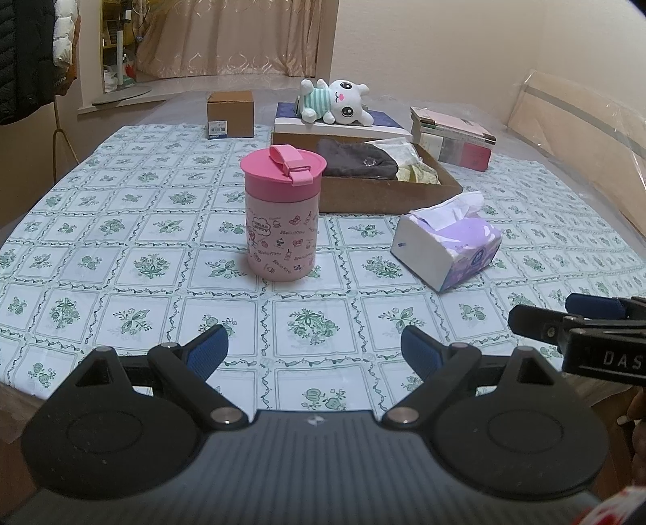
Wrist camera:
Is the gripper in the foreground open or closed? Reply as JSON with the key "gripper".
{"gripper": "open"}
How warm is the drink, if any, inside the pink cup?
Can't tell from a photo
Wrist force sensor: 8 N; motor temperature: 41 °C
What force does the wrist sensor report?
8 N
Between the pink lidded cup @ <283, 218> and the spot at <512, 98>, which is further from where the shot was taken? Return JSON.
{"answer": "spot at <512, 98>"}
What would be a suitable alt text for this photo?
A robot gripper faces a table with a patterned cloth, a pink cup, a tissue pack and a plush toy.
